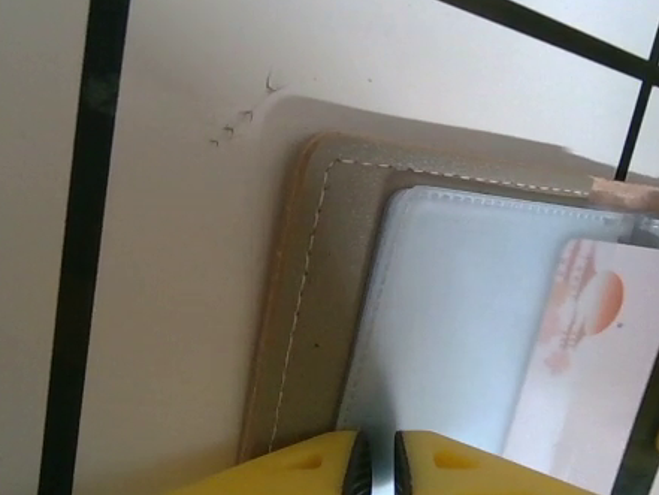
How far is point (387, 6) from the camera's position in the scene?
7.9 centimetres

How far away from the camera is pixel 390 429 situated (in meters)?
0.10

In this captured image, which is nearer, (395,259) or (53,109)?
(53,109)

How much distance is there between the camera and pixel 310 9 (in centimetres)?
7.4

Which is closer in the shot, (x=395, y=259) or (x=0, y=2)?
(x=0, y=2)

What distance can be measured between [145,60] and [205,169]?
0.01 meters

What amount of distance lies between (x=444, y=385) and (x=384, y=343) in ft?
0.05

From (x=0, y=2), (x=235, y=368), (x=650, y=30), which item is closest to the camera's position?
(x=0, y=2)

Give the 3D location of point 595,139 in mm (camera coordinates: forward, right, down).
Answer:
(110, 51, -21)

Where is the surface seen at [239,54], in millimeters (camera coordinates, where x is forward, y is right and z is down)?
(71, -11, -23)

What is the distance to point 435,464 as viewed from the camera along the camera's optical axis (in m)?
0.08

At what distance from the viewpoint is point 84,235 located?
0.07 metres

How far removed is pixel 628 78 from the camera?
4.31 inches

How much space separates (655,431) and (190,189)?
0.12m

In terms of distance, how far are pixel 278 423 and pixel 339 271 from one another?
24 mm

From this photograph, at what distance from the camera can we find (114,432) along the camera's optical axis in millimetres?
78

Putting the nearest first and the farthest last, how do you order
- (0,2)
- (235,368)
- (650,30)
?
1. (0,2)
2. (235,368)
3. (650,30)

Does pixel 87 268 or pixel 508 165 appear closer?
pixel 87 268

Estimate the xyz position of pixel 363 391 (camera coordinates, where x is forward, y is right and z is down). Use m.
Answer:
(0.092, 0.005, 0.022)

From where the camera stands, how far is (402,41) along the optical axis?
8.2 centimetres

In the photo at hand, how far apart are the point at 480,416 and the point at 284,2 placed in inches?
3.03

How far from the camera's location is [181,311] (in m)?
0.08

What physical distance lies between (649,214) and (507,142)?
45 millimetres
